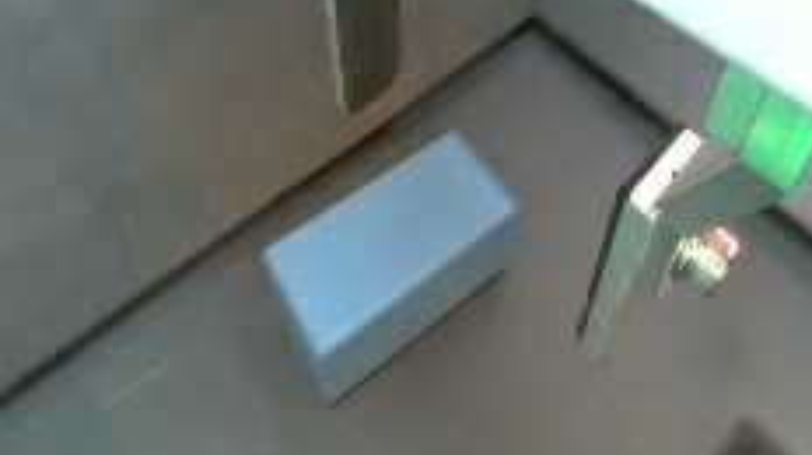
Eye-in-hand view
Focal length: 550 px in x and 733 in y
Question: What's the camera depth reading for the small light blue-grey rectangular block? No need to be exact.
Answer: 22cm.

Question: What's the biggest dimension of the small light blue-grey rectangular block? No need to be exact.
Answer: 10cm.

